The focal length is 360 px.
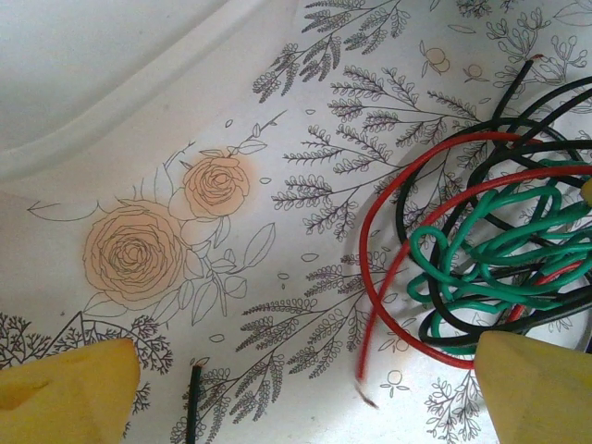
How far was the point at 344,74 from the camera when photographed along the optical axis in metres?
0.165

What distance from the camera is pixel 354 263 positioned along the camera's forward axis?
148mm

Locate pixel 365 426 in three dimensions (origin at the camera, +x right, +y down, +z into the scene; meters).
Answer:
(0.025, 0.078, 0.136)

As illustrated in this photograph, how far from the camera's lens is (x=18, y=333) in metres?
0.131

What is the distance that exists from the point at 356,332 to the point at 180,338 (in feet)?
0.223

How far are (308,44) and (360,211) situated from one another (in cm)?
8.1

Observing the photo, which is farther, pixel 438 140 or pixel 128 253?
pixel 438 140

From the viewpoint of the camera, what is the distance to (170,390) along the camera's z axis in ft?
0.434

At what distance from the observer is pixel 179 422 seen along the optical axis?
13.1cm

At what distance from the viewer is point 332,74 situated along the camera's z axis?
6.45 inches

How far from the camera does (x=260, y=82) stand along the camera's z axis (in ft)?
0.524

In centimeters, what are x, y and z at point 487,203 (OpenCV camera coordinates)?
(7.1, -0.7, 13.4)

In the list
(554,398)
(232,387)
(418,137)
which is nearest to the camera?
(554,398)

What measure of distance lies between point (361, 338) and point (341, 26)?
0.464 ft

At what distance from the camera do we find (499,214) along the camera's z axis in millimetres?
158

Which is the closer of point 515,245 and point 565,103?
point 515,245

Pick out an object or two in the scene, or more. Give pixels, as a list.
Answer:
- cables (480, 240)

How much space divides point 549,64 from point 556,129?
0.115 ft
